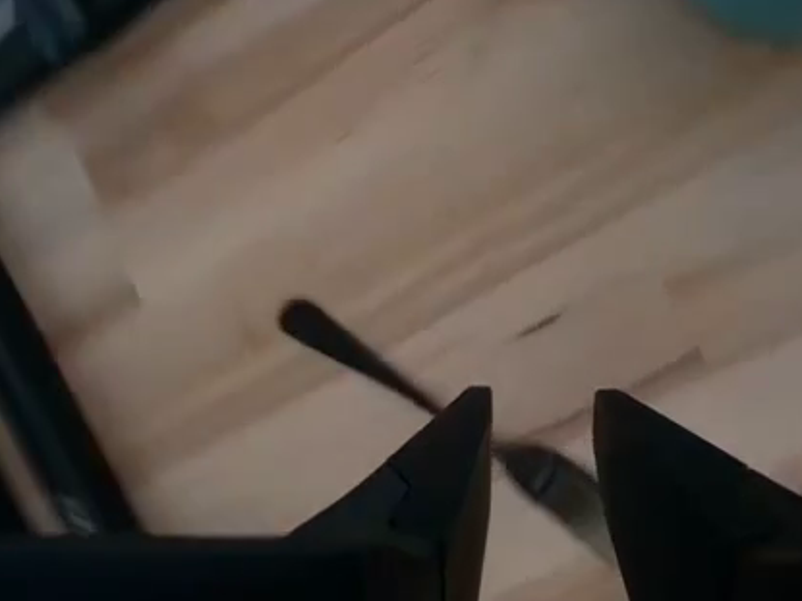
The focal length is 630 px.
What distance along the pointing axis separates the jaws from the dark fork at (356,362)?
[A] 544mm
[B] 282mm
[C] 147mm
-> C
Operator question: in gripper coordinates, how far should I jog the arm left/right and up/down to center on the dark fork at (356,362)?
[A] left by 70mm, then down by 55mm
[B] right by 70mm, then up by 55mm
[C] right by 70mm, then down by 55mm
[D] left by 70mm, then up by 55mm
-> A
